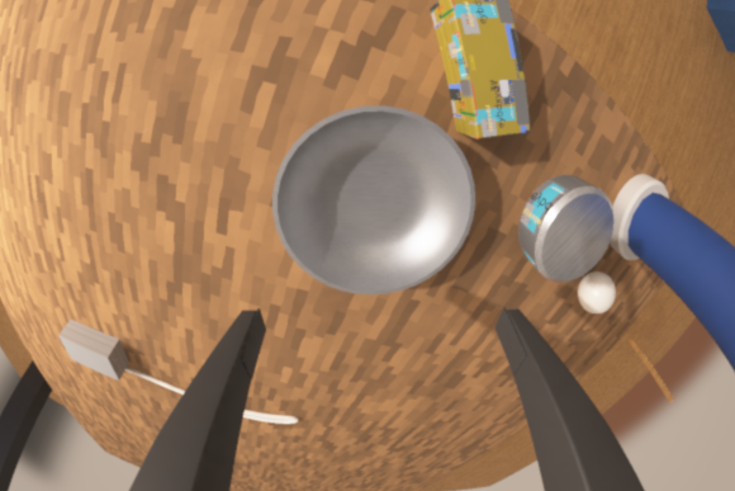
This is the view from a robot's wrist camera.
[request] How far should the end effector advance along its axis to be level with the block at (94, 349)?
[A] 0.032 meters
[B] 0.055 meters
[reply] B
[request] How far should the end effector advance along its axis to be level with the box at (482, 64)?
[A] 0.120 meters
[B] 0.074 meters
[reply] B
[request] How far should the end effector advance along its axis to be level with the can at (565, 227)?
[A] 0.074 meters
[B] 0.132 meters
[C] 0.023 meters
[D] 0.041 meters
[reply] A
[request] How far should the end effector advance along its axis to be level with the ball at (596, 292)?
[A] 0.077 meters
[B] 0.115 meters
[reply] A
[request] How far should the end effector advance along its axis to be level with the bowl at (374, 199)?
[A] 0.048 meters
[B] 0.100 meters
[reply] B
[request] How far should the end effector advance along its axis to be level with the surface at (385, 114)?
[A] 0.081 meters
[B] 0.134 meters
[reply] A
